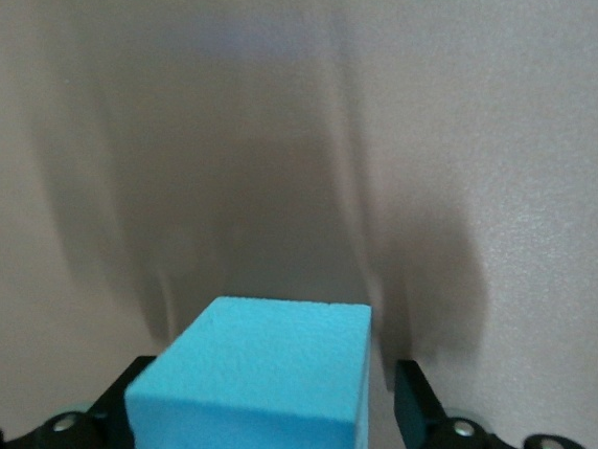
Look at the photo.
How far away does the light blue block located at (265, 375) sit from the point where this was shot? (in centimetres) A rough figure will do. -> 11 centimetres
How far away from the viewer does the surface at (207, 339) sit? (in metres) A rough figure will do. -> 0.12 metres
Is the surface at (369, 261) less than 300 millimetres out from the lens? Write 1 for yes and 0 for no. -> 1
